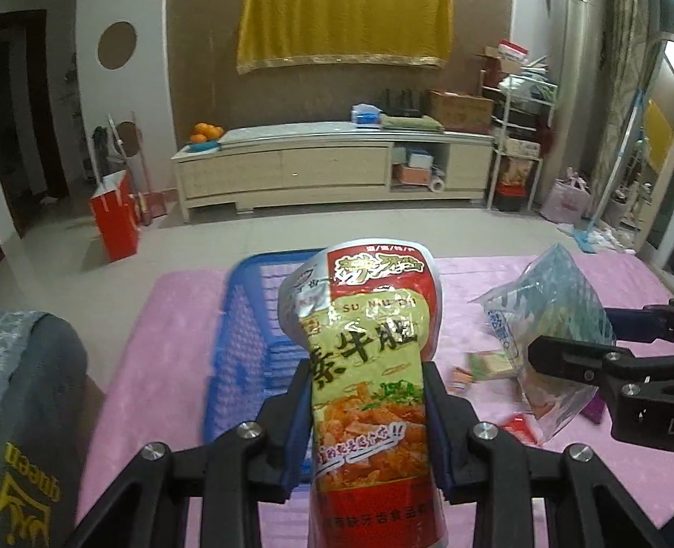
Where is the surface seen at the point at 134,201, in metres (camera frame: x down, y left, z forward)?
(-0.414, 1.152, 1.566)

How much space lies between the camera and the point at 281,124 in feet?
5.72

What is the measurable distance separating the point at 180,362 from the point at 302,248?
1.05 m

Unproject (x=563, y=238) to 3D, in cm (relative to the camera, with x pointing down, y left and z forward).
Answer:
(-20.9, -125.4, 150.3)

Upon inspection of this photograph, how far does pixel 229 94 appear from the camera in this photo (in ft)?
5.26

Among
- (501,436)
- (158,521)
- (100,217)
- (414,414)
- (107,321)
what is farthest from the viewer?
(100,217)

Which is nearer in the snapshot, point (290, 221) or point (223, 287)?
point (223, 287)

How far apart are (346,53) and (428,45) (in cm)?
45.5

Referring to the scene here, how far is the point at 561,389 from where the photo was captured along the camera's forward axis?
4.85 inches

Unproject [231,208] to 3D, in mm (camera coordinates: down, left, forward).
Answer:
(-368, 597, 1754)

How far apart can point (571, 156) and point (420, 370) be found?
2.10 meters

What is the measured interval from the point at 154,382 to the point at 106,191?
1.31 meters

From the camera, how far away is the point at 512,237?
1495 mm

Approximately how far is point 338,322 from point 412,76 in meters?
1.94

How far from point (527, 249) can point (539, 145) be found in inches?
24.62

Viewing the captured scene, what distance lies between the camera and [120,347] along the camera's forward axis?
97.0 centimetres

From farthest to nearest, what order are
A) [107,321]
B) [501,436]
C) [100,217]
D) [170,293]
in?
[100,217] > [107,321] > [170,293] > [501,436]

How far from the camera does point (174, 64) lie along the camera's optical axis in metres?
1.44

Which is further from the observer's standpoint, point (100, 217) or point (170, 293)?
point (100, 217)

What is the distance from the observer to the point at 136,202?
162.6cm

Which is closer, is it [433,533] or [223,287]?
[433,533]

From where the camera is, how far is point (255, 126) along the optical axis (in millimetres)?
1740

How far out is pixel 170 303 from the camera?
1.640 ft
